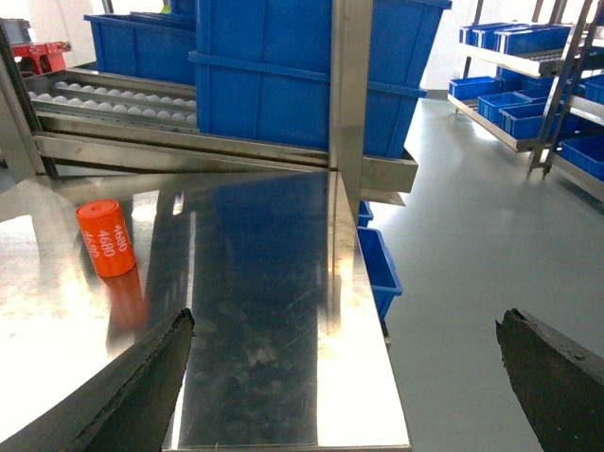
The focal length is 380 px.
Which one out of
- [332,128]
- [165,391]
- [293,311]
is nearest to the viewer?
[165,391]

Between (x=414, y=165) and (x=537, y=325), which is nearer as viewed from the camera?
(x=537, y=325)

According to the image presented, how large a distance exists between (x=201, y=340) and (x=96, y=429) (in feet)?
1.07

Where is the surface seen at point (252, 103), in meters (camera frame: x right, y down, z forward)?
(-0.105, -0.261, 0.806)

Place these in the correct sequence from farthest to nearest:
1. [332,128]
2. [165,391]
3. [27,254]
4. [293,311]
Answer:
[332,128] → [27,254] → [293,311] → [165,391]

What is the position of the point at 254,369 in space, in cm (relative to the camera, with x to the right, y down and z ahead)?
(-4.3, 13.1, 34.1)

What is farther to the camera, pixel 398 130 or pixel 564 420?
pixel 398 130

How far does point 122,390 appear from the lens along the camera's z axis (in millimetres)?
69

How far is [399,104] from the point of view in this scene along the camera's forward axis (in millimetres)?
791

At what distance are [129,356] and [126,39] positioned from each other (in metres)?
1.33

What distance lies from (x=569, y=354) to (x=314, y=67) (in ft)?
2.52

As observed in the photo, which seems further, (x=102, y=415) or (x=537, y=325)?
(x=537, y=325)

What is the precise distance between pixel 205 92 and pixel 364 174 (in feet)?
1.25

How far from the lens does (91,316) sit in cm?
40.2

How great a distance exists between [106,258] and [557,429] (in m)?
0.47

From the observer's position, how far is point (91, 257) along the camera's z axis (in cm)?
45.9

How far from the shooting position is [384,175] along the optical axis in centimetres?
83.6

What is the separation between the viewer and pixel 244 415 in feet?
0.98

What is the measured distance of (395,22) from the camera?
71.4 centimetres

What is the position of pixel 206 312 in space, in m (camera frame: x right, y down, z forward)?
(-0.103, 0.094, 0.409)

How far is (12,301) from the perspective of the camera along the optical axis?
424 mm

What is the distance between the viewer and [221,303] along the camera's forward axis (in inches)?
16.66

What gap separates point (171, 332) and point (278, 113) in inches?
30.49
